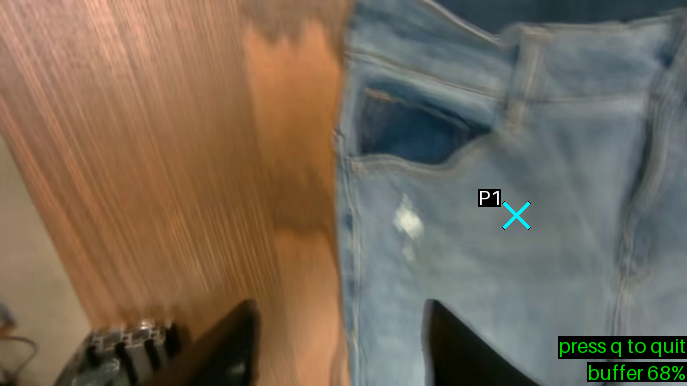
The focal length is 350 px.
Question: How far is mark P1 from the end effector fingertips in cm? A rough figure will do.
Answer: 19 cm

